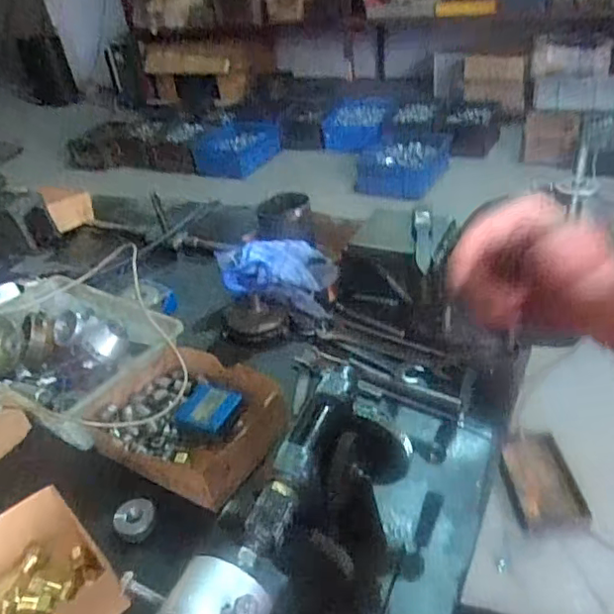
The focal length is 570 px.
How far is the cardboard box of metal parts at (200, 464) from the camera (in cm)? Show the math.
Endpoints: (118, 385), (264, 459)
Real size: about 16.5 cm
Size in the image = sqrt((264 - 118)^2 + (459 - 385)^2) = 164 px
Depth = focal length * real size / size in the image = 570 * 16.5 / 164 = 57.3 cm
